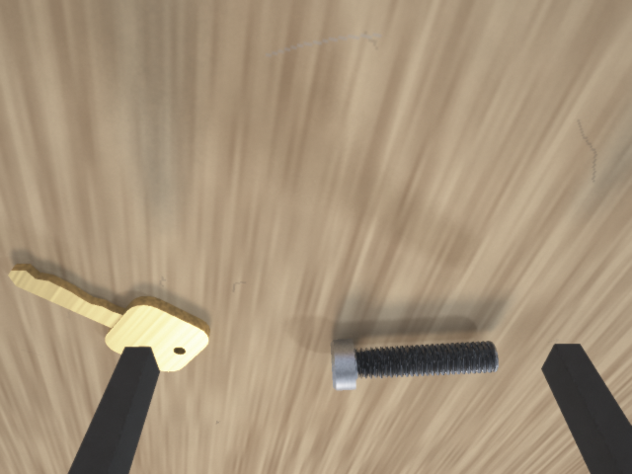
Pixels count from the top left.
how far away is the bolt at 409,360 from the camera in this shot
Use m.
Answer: about 0.138 metres
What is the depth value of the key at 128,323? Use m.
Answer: about 0.134 metres
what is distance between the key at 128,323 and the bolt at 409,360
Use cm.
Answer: about 8.5 centimetres
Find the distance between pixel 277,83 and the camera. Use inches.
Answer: about 3.7 inches
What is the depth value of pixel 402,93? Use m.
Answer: about 0.096 metres
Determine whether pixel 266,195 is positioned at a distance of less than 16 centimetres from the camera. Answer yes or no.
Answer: yes
